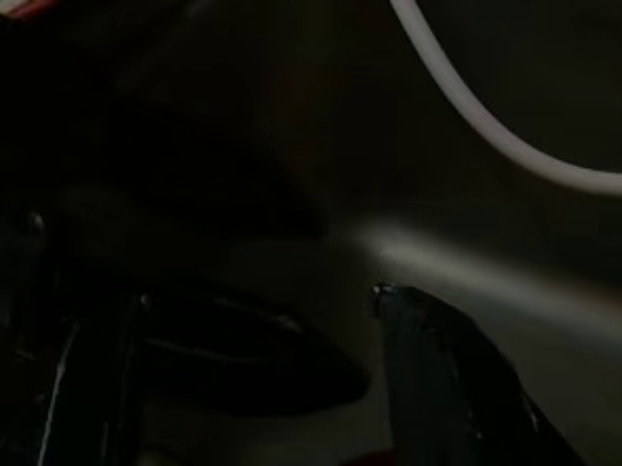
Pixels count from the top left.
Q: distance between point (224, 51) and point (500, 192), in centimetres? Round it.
16
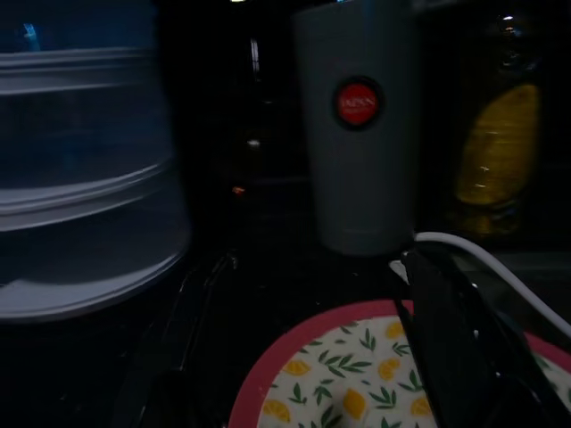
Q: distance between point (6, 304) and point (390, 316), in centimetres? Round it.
32
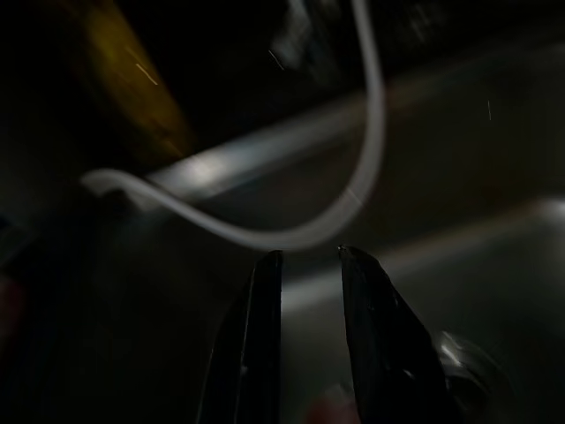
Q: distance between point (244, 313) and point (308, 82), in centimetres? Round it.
34
